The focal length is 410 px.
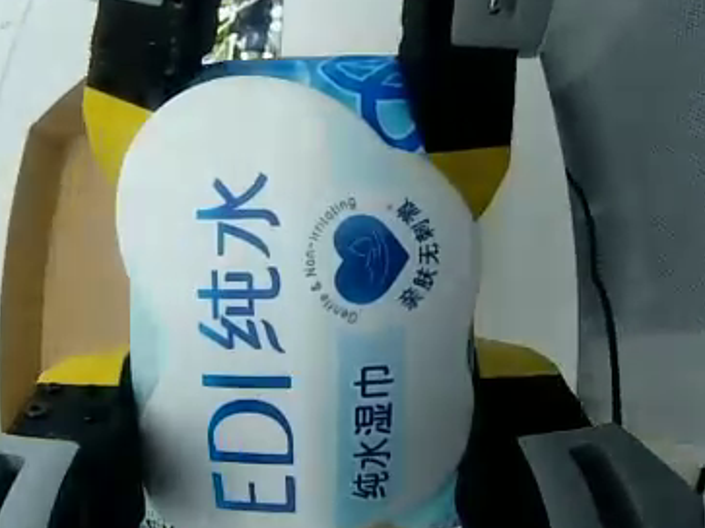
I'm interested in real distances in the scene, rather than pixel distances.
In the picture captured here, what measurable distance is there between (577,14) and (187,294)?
37.3 cm

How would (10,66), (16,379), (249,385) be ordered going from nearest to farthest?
(249,385) < (16,379) < (10,66)

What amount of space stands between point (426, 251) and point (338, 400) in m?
0.033

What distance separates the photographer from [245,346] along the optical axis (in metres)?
0.074

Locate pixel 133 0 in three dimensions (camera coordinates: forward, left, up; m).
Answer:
(0.061, 0.043, 0.051)

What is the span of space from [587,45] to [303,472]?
364 mm

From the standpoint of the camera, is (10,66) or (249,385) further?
(10,66)

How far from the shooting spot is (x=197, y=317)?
0.241 feet

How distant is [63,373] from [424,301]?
0.265ft

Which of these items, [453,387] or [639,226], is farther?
[639,226]

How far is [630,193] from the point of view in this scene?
0.267 meters

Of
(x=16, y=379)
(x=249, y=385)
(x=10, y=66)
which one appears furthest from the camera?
(x=10, y=66)

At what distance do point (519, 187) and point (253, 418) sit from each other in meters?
0.287

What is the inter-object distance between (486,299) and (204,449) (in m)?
0.258

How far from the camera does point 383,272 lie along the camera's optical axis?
0.077 meters

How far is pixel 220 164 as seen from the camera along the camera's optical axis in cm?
7.3

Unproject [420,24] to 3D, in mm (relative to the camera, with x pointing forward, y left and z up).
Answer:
(69, -15, 45)

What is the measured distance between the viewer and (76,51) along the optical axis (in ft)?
1.001

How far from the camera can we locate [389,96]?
0.084 m

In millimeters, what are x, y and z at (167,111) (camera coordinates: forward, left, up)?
(71, 36, 29)

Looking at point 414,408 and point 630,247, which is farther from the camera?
point 630,247

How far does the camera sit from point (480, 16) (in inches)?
2.58

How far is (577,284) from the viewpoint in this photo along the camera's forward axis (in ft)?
0.993
